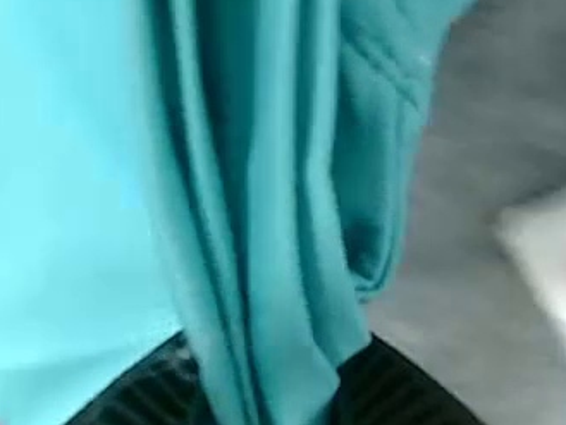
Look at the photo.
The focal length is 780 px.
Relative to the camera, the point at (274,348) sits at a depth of 11.4 centimeters.
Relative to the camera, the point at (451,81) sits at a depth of 18.7 centimeters.
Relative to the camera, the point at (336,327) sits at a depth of 12.1 centimeters.
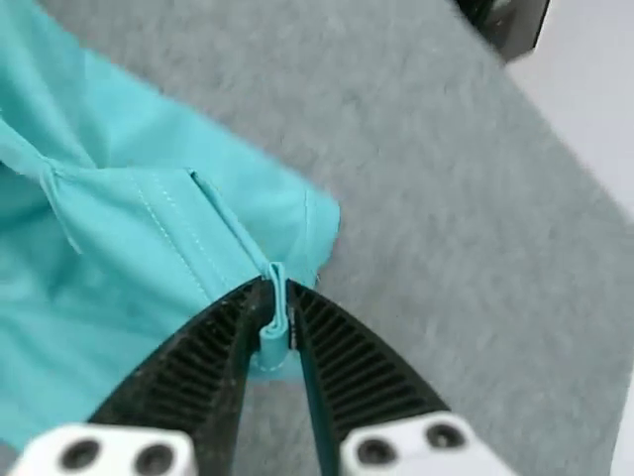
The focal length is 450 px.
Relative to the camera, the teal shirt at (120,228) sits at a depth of 15.9 centimeters.
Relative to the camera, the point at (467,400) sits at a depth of 35.0 centimeters.
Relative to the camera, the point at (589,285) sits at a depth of 42.9 centimeters.
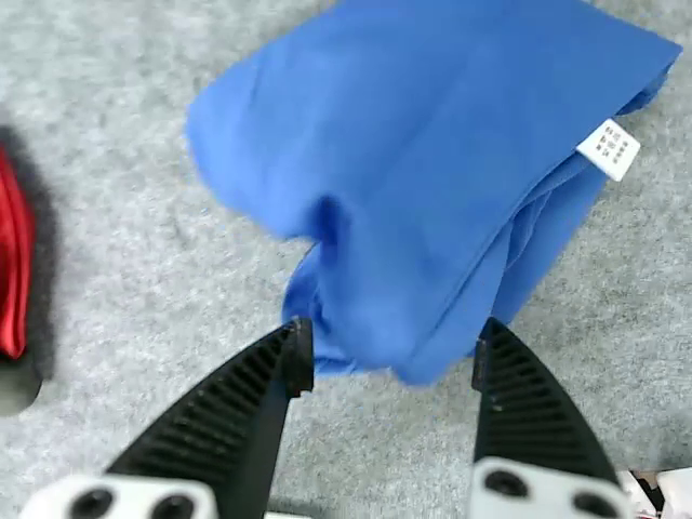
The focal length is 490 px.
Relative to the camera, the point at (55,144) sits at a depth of 22.5 centimeters.
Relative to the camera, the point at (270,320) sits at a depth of 25.5 centimeters.
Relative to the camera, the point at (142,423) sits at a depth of 27.5 centimeters.
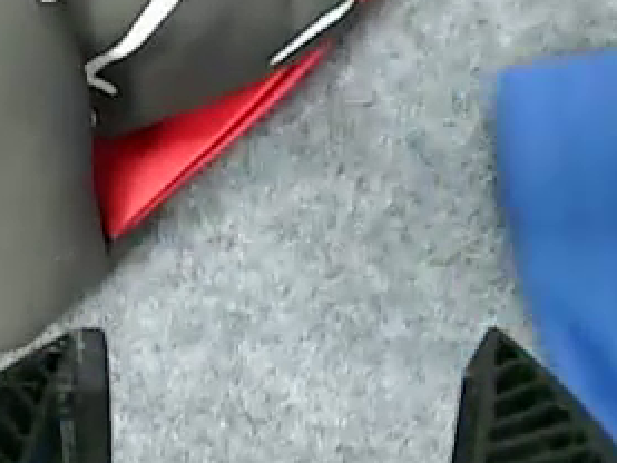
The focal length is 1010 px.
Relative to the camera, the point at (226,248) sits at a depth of 21.5 centimeters.
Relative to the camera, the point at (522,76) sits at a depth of 21.3 centimeters.
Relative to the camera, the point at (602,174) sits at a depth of 21.9 centimeters.
